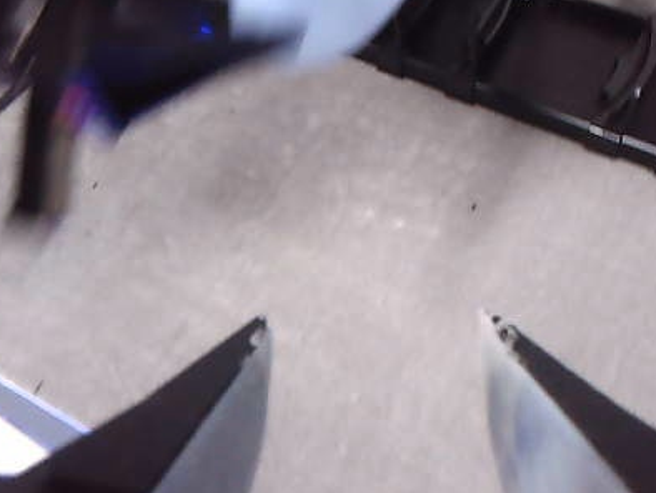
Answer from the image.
Question: Measure the straight-line distance from the rack at [591, 69] to the point at [573, 47].
Answer: I get 0.024 meters.

Question: Estimate depth: the point at [220, 242].
Answer: Roughly 0.563 meters from the viewpoint.

Question: What's the spatial distance between the point at [220, 242] and the point at [213, 277]?
Answer: ~0.027 meters

Question: What's the 3D distance the point at [442, 239] to the point at [139, 478]?
Answer: They're about 0.454 meters apart.

Question: what's the real distance the point at [435, 130] to the point at [173, 305]
Answer: They're about 0.230 meters apart.

Question: Which is further into the scene, the point at [139, 478] or the rack at [591, 69]?
Answer: Probably the rack at [591, 69].

Question: please estimate depth for the point at [573, 47]
Answer: Close to 0.547 meters.

